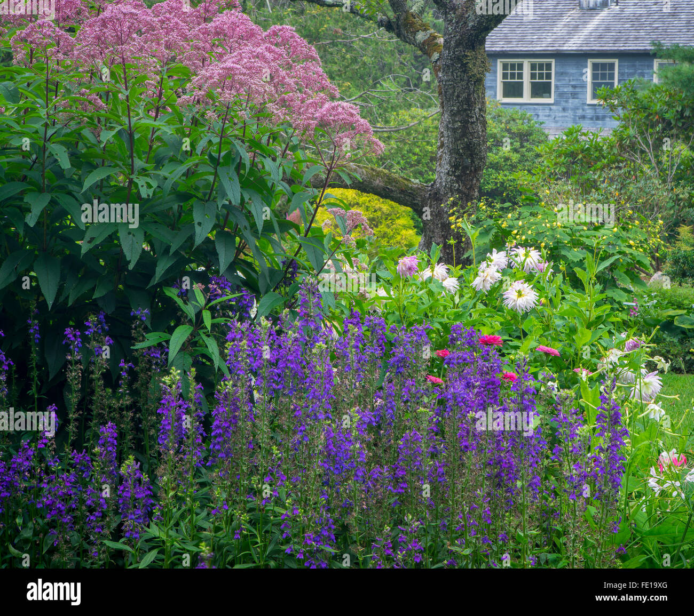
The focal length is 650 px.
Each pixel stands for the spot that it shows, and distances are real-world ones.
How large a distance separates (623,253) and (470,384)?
434 cm

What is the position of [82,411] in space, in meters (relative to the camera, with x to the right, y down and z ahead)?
(-1.32, 0.52, 3.21)

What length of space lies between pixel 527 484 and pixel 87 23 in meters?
2.89

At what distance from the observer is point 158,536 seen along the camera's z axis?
2.58m

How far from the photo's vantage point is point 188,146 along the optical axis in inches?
126

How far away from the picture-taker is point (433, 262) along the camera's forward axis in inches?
197

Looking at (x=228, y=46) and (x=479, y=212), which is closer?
(x=228, y=46)

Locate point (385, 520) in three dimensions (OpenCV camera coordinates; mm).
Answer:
(152, 849, 2572)

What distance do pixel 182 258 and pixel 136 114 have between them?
0.88 meters

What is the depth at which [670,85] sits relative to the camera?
43.3 feet

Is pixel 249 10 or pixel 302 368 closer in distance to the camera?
pixel 302 368

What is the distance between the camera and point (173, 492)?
243cm

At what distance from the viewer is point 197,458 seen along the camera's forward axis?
2627mm

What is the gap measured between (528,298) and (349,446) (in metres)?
2.33

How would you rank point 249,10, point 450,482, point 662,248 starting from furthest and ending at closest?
1. point 249,10
2. point 662,248
3. point 450,482

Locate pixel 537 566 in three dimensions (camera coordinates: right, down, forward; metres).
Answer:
(0.80, 1.09, 2.71)

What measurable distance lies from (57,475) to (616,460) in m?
2.37

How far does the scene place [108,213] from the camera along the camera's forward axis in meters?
3.02

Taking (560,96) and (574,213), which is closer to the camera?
(574,213)

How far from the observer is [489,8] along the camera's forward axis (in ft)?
30.5

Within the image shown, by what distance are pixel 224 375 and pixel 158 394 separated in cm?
36

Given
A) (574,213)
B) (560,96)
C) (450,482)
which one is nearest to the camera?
(450,482)

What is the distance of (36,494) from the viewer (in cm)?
285
